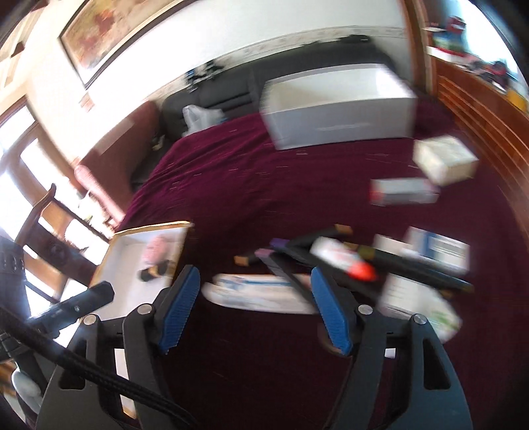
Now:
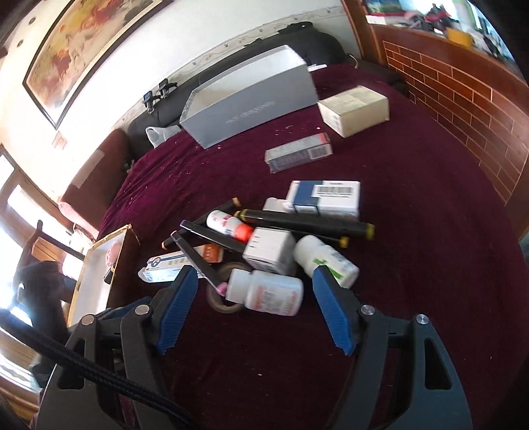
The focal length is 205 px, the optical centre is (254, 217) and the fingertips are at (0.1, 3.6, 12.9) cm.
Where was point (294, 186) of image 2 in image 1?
[416, 233]
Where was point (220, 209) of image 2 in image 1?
[327, 236]
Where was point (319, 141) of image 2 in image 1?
[428, 188]
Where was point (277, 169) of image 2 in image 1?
[382, 203]
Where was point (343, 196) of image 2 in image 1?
[458, 256]
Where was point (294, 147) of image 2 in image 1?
[404, 185]
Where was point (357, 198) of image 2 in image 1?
[468, 261]
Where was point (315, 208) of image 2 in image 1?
[440, 263]
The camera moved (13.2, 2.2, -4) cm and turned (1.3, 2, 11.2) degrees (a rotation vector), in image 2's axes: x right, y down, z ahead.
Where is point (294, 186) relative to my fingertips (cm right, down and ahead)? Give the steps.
Match in image 1: (416, 233)
Lens distortion: too large to triangulate
Depth by eye ≈ 21.8 cm
Right of the camera ≈ 4.4 cm
Down from the camera ≈ -3.5 cm
Offset = (right, down, depth) - fingertips = (4.4, -3.5, 21.8) - (0.1, 3.6, 12.9) = (4.3, -7.1, 8.9) cm
Between the fingers? no
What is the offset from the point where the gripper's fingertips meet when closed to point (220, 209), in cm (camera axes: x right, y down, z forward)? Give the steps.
Match in image 1: (327, 236)
Lens distortion: small
With the camera's turn undone = (327, 236) rotated by (-1.3, -2, -11.2) degrees = (322, 227)
Disparity in x = 322 - 220 = 102 px
Pixels from centre = 322 - 254 = 68 px
Depth = (focal length * move right - pixels from centre * move ahead) / disparity = (205 * 13.2 - 68 * (-4)) / 102 = (2706 - (-272)) / 102 = 2978 / 102 = 29.2 cm
Right of the camera = (x - centre x) * depth / focal length = (220 - 254) * 29.2 / 205 = -4.8 cm
Down from the camera = (y - centre y) * depth / focal length = (209 - 217) * 29.2 / 205 = -1.1 cm
Offset = (right, down, depth) - fingertips = (-4.8, -1.1, 29.2) - (0.1, 3.6, 12.9) = (-4.9, -4.7, 16.3) cm
Between the fingers? no
